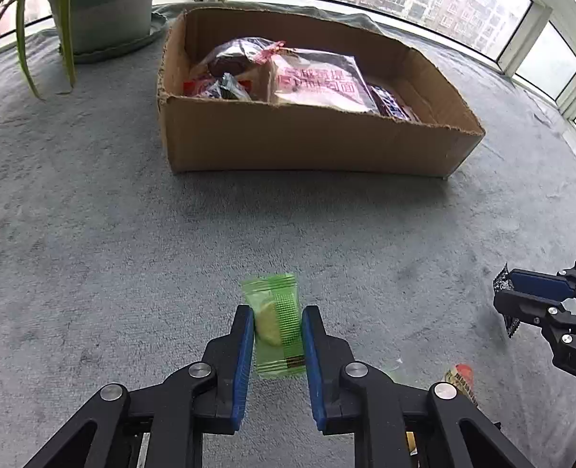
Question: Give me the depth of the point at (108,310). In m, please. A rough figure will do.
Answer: Looks like 0.13 metres.

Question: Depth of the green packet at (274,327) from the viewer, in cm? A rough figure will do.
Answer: The green packet at (274,327) sits about 12 centimetres away.

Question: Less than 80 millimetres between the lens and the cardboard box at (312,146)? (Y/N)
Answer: N

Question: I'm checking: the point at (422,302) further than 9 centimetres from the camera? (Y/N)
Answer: Y

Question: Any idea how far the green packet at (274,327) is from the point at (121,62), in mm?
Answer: The distance is about 322 millimetres.

